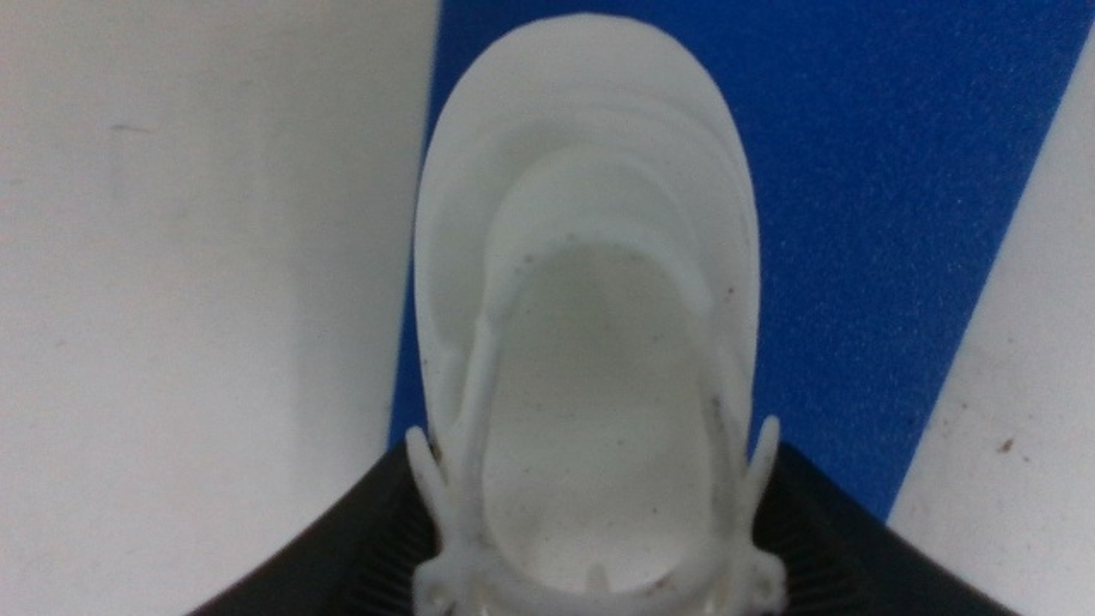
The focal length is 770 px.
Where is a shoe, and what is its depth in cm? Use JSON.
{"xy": [587, 254], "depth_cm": 13.0}
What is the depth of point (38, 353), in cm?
15.6
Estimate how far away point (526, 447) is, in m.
0.140
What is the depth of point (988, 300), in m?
0.132
